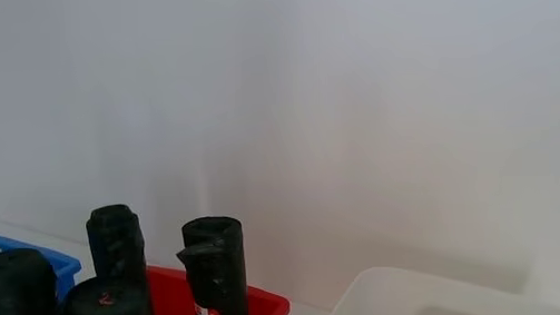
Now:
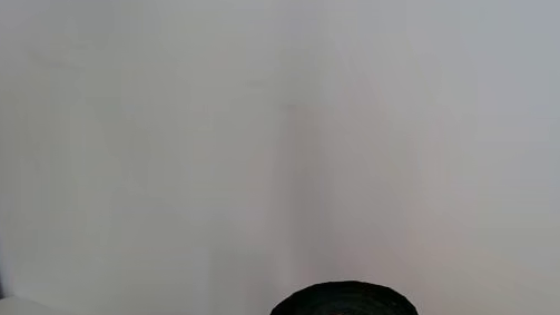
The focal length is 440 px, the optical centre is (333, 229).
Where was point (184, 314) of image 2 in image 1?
[82, 205]
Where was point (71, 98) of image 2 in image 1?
out of view
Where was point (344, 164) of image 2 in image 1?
[219, 42]
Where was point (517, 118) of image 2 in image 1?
out of view
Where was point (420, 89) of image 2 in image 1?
out of view
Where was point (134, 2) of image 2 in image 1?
out of view
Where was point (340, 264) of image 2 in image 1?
[222, 146]
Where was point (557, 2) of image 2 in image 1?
out of view
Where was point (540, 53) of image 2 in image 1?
out of view
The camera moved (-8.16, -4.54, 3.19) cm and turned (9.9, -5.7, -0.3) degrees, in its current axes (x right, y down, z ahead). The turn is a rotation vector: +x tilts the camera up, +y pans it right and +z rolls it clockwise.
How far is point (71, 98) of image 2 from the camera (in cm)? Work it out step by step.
Match in image 1: out of view, so can't triangulate
Depth ≈ 59.3 cm
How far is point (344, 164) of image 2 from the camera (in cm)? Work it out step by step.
Match in image 1: (219, 42)
Lens distortion: small
Corrected for the turn = (219, 42) rotated by (-9.9, 5.7, 0.3) degrees = (270, 129)
Shift in x = 270 − 344 = -74 px
Pixels from centre = 270 − 333 = -63 px
Depth = (focal length × move right − pixels from centre × move ahead) / shift = (440 × (-8.16) − (-63) × 3.19) / (-74) = (-3590.4 − (-200.97)) / (-74) = -3389.43 / (-74) = 45.8 cm
